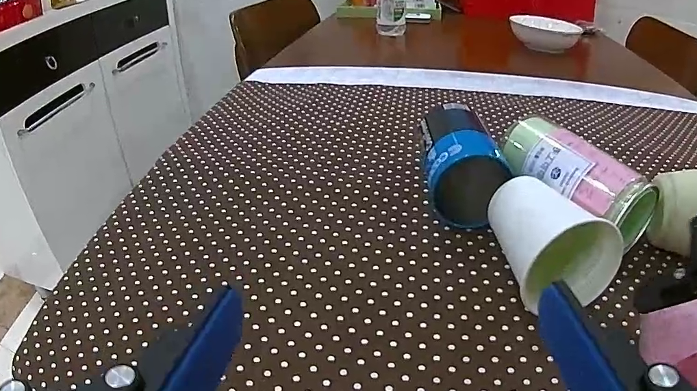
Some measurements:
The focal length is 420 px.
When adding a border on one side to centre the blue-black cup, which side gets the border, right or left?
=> right
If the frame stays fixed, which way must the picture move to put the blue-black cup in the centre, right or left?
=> left
